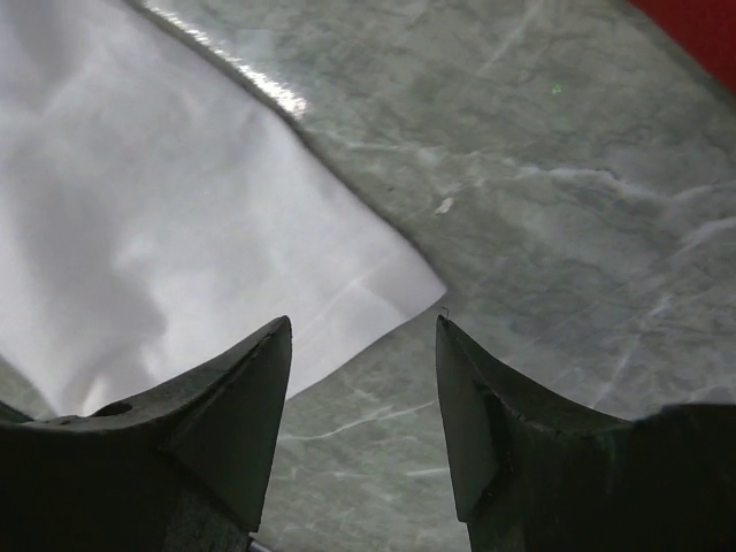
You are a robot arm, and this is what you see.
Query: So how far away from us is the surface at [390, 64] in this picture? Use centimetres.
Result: I'd estimate 15.1 cm.
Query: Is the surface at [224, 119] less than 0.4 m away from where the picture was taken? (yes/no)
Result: Yes.
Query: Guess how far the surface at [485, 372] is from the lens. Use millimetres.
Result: Looks like 96 mm.
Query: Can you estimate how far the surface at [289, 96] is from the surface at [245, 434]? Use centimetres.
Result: Around 11.8 cm, point to point.
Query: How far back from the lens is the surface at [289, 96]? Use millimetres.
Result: I'd estimate 163 mm.
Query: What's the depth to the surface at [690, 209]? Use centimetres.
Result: The depth is 15.3 cm.
